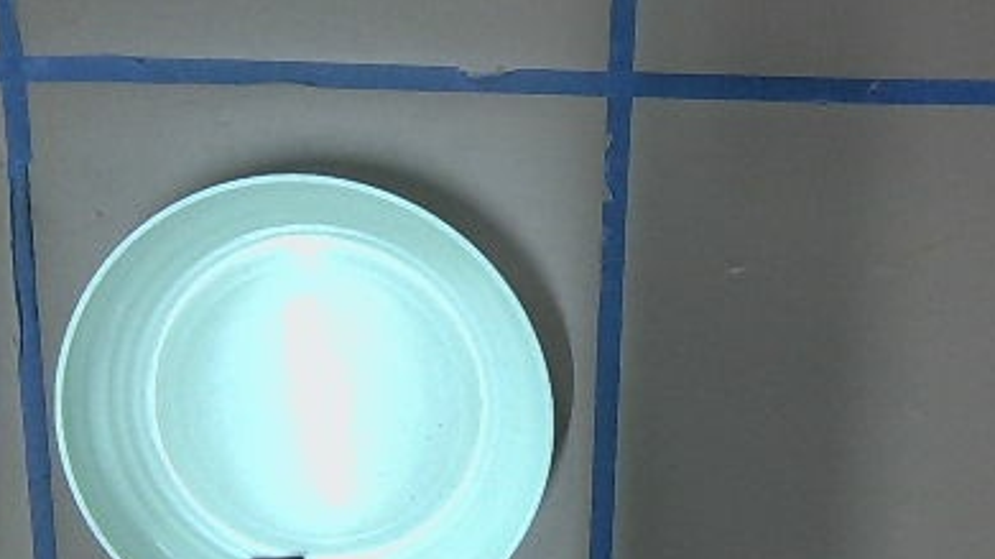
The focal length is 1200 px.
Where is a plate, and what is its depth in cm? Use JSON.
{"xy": [302, 371], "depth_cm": 48.8}
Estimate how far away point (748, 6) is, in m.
0.461
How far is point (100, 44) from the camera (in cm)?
46.4
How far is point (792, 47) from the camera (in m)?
0.465
